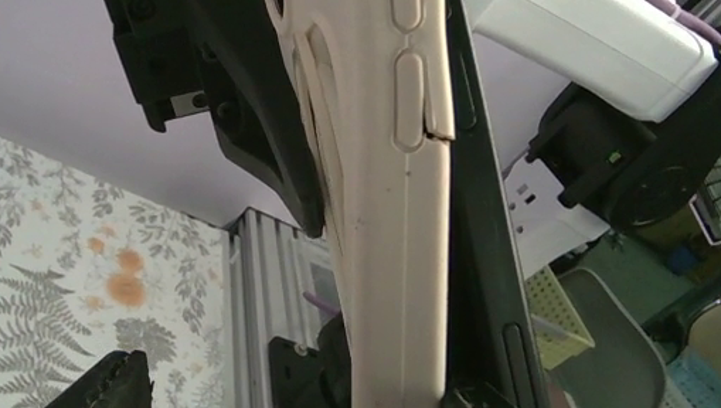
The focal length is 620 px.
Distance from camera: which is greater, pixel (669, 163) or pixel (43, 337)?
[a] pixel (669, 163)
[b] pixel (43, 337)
b

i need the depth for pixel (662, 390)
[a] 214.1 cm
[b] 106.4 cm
b

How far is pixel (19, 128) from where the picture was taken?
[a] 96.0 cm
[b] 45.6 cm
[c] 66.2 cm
c

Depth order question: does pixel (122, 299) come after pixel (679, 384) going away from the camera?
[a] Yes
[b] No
b

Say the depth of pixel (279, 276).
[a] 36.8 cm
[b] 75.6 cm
b

